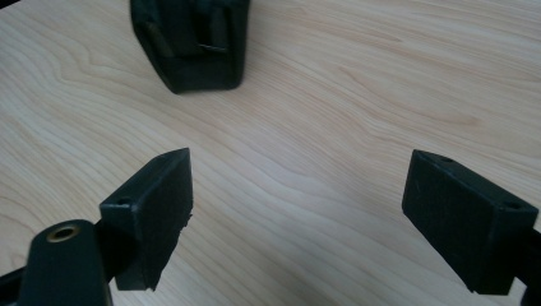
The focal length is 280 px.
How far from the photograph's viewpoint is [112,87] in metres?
0.22

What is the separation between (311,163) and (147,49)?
12.9 cm

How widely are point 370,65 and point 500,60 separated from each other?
95 millimetres

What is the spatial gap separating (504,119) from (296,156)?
13.4 centimetres

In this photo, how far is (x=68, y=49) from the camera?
0.26m

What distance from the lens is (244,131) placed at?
0.605 ft

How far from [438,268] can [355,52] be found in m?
0.17

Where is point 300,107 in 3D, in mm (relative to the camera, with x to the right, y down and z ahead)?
(21, -31, 194)

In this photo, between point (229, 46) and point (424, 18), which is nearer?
point (229, 46)

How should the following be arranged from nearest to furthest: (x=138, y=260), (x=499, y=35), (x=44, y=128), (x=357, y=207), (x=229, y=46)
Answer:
1. (x=138, y=260)
2. (x=357, y=207)
3. (x=229, y=46)
4. (x=44, y=128)
5. (x=499, y=35)

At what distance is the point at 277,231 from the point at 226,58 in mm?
117

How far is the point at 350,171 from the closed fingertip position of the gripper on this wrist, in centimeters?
6.1

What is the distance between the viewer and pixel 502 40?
21.9 cm

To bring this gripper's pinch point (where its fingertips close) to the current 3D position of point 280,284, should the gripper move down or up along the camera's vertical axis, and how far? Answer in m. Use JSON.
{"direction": "down", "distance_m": 0.055}

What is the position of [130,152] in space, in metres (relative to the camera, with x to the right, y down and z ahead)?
(-0.092, 0.000, 0.182)

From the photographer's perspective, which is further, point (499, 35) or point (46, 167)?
point (499, 35)

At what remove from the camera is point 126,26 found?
0.28 m

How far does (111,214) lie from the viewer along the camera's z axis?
2.47 inches

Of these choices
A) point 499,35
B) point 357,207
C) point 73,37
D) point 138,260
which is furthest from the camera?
point 73,37

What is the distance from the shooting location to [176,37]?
16.8 cm

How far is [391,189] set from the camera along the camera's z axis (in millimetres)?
152

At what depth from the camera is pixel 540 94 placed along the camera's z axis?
0.600 feet

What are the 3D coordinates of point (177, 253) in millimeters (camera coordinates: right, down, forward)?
(-47, 51, 141)

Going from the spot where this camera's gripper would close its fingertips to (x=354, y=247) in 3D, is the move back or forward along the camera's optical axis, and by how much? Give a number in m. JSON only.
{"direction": "forward", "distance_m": 0.023}

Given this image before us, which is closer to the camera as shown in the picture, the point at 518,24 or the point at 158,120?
the point at 158,120

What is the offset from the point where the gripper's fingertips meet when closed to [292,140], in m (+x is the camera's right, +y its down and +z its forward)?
(0.006, -0.014, 0.065)

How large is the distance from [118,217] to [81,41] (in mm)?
285
